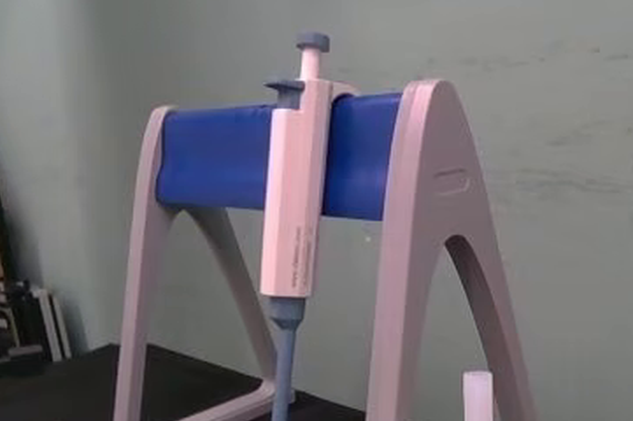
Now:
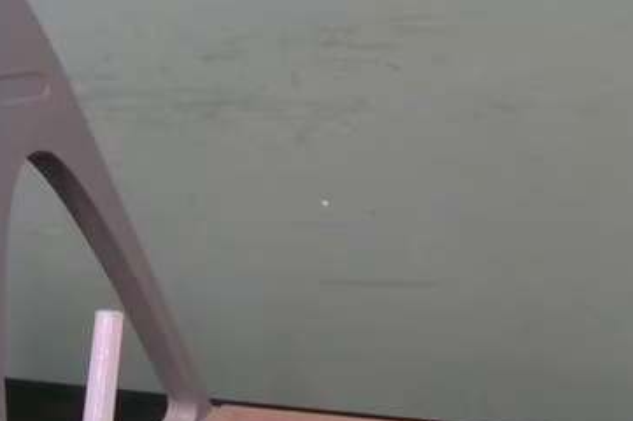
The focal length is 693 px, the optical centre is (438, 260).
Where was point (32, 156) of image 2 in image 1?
[448, 239]
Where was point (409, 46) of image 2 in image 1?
out of view
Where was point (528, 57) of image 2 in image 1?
out of view
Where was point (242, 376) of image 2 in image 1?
out of view
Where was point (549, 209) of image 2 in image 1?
out of view
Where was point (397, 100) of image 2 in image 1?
out of view
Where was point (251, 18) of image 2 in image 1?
[601, 108]
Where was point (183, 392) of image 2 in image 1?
out of view
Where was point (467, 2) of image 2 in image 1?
out of view
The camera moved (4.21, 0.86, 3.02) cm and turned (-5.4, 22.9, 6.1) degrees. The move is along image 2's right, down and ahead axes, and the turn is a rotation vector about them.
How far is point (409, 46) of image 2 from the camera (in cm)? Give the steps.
Same point in image 1: out of view, so can't triangulate
Depth: about 62.6 cm
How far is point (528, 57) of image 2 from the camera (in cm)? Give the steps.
Same point in image 1: out of view, so can't triangulate
Depth: about 60.4 cm
